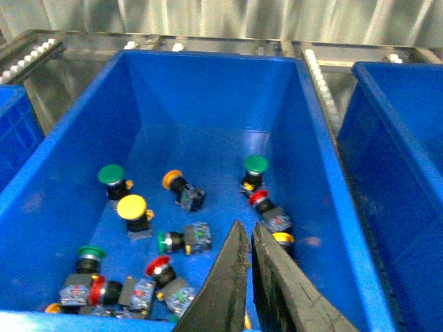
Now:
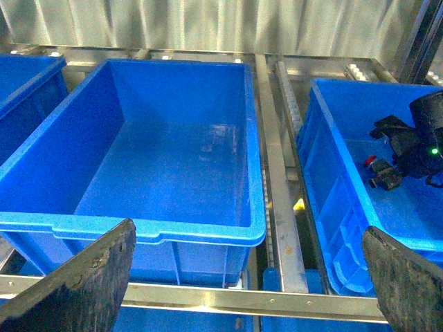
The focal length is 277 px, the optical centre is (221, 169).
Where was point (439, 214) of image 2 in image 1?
out of view
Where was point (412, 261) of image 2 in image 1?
on the gripper
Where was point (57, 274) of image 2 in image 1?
on the gripper
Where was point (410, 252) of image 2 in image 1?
on the gripper
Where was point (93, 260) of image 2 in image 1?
on the gripper
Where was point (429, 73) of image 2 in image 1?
out of view
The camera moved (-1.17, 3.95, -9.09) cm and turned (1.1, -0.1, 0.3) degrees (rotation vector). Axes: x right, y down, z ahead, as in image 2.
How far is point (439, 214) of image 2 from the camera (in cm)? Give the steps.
Match in image 1: out of view, so can't triangulate
Depth ≈ 53.9 cm
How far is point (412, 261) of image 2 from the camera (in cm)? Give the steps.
Match in image 1: it moves with the camera, so can't triangulate
Depth ≈ 7.7 cm
